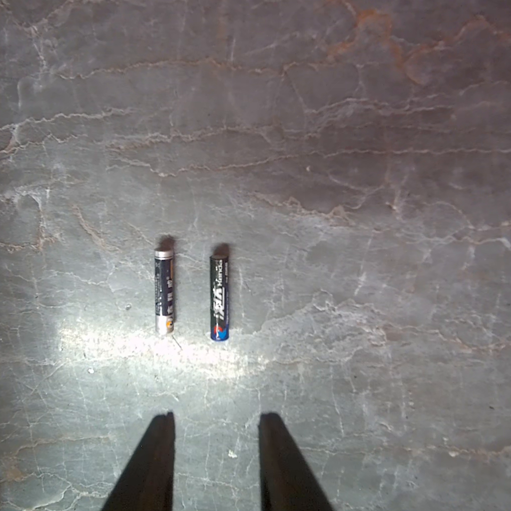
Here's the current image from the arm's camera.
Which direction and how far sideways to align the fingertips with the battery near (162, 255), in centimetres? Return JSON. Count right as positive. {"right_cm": -2.6}
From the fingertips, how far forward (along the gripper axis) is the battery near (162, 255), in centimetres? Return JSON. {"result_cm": 8.7}
